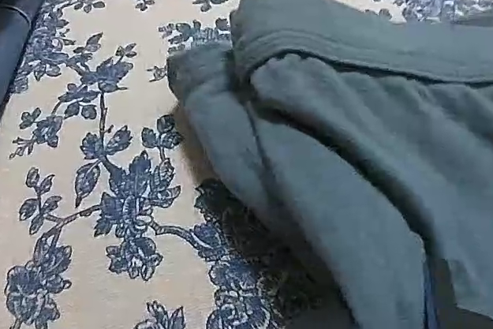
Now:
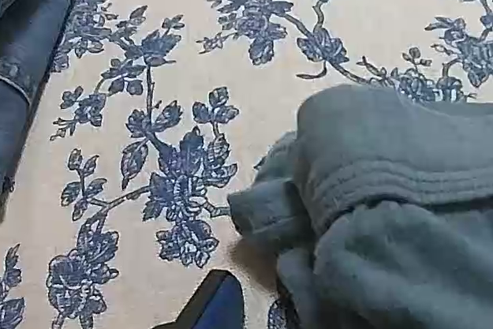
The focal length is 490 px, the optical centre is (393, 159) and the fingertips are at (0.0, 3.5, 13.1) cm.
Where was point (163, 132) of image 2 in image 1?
[114, 155]
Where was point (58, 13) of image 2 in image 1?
[19, 36]
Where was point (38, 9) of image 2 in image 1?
[1, 31]
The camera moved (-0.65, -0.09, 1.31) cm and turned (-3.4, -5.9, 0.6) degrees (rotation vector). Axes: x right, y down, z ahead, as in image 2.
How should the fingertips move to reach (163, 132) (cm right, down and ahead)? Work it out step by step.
Match in image 1: (114, 155)
Lens distortion: too large to triangulate
Depth by eye ~ 15.6 cm
Right of the camera ~ -7.9 cm
Down from the camera ~ -0.9 cm
From the fingertips = (right, down, depth) - fingertips = (-7.9, -0.9, 15.6) - (0.0, 3.5, 13.1) = (-7.9, -4.4, 2.5) cm
Between the fingers? no
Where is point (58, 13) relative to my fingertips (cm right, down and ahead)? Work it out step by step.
Match in image 1: (19, 36)
Lens distortion: too large to triangulate
Depth by eye ~ 17.8 cm
Right of the camera ~ -15.3 cm
Down from the camera ~ -6.7 cm
From the fingertips = (right, down, depth) - fingertips = (-15.3, -6.7, 17.8) - (0.0, 3.5, 13.1) = (-15.3, -10.2, 4.7) cm
Between the fingers? no
